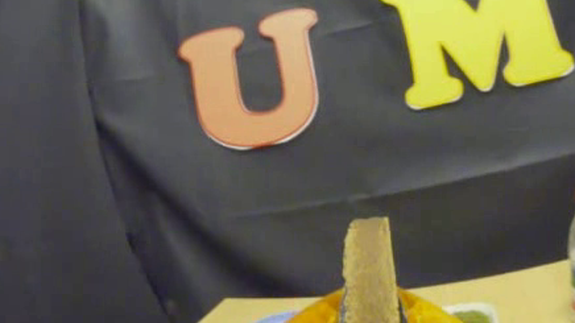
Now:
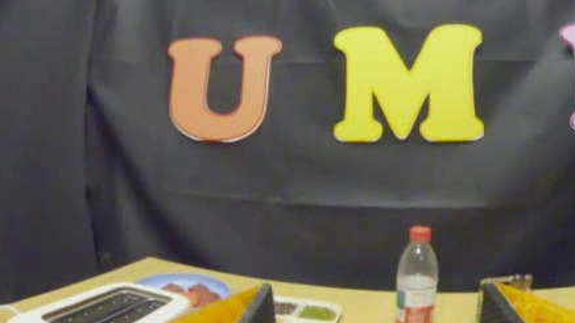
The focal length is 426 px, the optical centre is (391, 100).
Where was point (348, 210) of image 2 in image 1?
[451, 187]
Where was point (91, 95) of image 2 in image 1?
[103, 128]
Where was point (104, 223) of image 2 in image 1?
[160, 272]
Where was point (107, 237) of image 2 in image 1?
[169, 288]
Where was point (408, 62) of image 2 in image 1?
[472, 2]
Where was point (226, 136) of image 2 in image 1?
[278, 136]
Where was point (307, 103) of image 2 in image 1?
[366, 74]
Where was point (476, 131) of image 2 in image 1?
[566, 64]
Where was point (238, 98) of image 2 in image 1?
[280, 88]
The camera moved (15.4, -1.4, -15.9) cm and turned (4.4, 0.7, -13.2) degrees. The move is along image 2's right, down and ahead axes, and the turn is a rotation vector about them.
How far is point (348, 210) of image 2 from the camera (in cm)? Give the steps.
In image 1: (451, 187)
Lens distortion: too large to triangulate
Depth ≈ 97.3 cm
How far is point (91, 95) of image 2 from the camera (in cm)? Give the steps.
In image 1: (103, 128)
Lens distortion: too large to triangulate
Depth ≈ 96.1 cm
